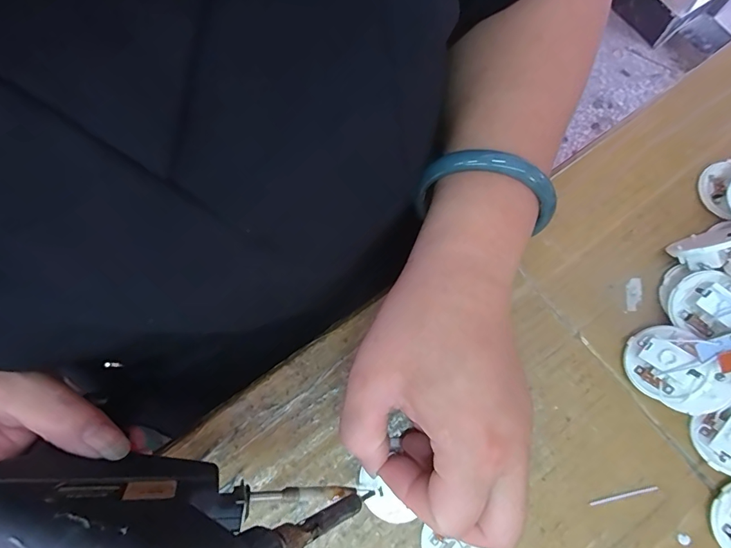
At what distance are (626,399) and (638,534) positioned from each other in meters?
0.066

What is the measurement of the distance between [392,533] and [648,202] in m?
0.245

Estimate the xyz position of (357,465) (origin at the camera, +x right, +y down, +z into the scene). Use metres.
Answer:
(-0.004, 0.102, 0.229)

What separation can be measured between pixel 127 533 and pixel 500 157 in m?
0.201

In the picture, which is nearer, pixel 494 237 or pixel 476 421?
pixel 476 421

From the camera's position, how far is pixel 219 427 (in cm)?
23.7

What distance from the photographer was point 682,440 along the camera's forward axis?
0.735 feet

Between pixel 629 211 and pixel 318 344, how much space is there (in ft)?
0.677

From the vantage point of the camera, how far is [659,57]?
49.04 inches

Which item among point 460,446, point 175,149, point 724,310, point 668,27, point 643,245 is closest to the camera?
point 175,149

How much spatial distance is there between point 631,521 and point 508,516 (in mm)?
92

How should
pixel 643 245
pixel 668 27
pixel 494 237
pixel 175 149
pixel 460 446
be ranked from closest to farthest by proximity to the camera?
pixel 175 149
pixel 460 446
pixel 494 237
pixel 643 245
pixel 668 27

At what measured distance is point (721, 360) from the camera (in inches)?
7.82

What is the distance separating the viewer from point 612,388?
9.19 inches

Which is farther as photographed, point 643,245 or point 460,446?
point 643,245

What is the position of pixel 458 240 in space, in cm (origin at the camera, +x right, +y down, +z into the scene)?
(4.1, -1.4, 18.6)

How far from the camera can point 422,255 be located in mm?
189

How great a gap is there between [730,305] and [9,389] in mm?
339

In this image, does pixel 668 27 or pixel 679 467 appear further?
pixel 668 27

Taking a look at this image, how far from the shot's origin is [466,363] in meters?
0.166

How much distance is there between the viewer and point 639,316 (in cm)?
24.3

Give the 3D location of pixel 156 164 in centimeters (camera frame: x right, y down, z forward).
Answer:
(-6.7, -3.5, 14.0)

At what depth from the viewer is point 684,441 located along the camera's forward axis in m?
0.224
